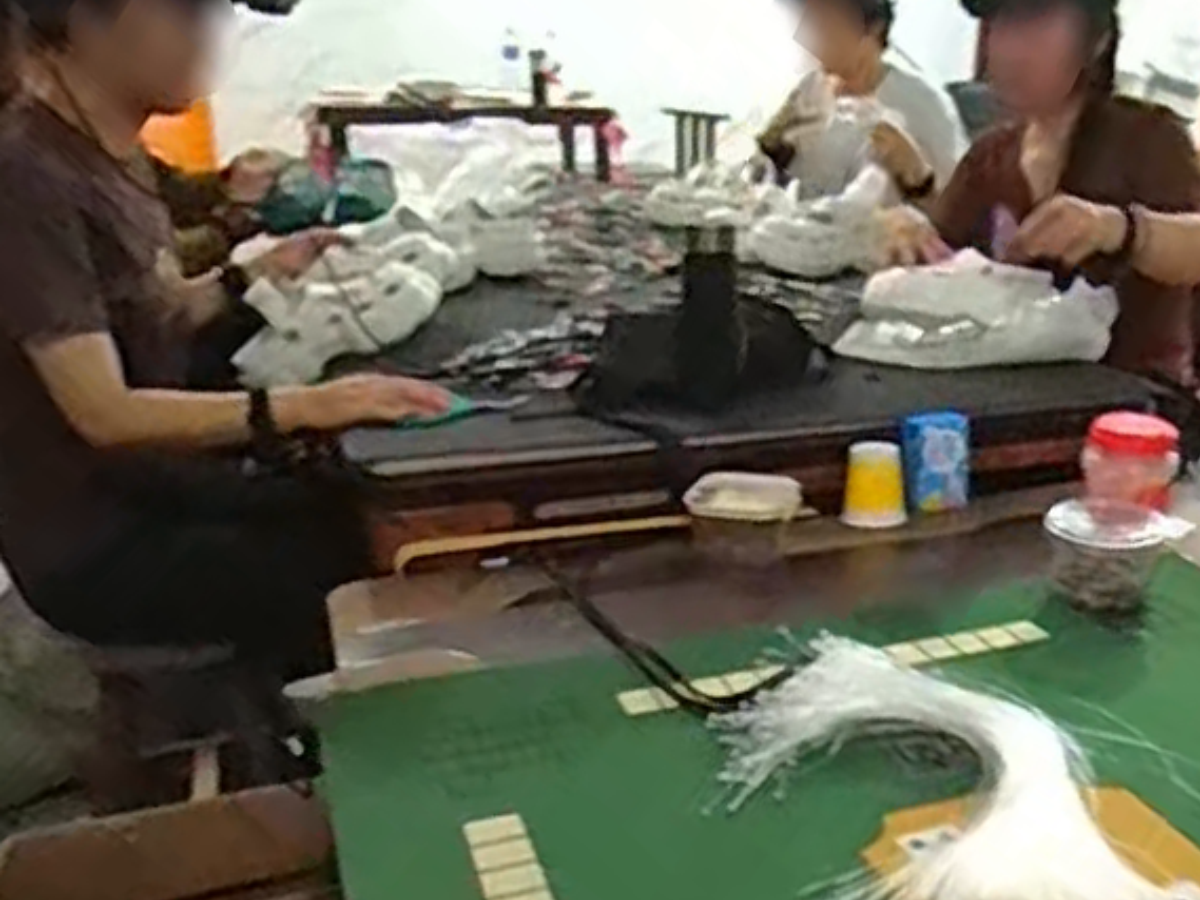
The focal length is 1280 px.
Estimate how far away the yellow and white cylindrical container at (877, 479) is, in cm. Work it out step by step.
Endpoints: (873, 440), (873, 530)
Physical span ~ 10.3 cm
Span in pixels = 530 - 440 = 90 px
Depth = focal length * physical span / span in pixels = 1280 * 10.3 / 90 = 146.5 cm
